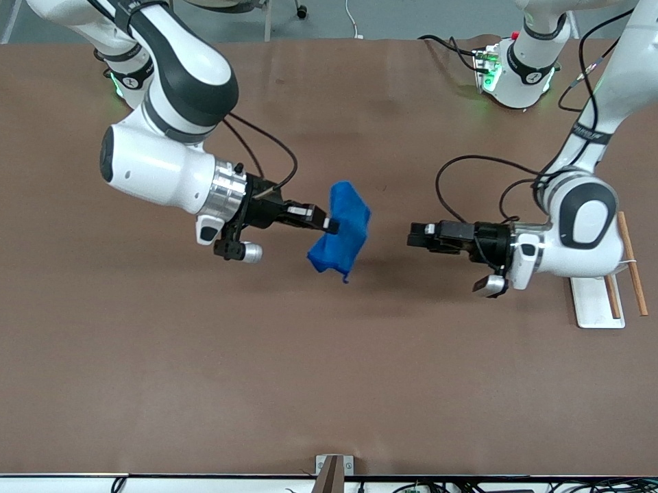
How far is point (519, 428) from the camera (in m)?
0.986
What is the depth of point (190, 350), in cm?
106.3
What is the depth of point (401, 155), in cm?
123.5
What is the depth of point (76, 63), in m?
1.367
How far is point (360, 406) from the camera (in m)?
1.008
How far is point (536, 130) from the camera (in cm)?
125.9
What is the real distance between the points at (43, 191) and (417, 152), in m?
1.032
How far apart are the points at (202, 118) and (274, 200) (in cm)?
15.4
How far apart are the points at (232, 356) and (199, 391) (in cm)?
10.6
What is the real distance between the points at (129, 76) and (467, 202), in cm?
94.4
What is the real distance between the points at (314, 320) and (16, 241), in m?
0.810
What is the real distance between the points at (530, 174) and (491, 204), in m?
0.147
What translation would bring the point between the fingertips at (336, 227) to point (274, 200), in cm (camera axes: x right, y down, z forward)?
-9.3, -3.4, -10.7
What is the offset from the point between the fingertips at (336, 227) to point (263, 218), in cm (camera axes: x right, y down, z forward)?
-10.9, -0.9, -10.5
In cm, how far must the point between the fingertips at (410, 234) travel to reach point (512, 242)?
17.5
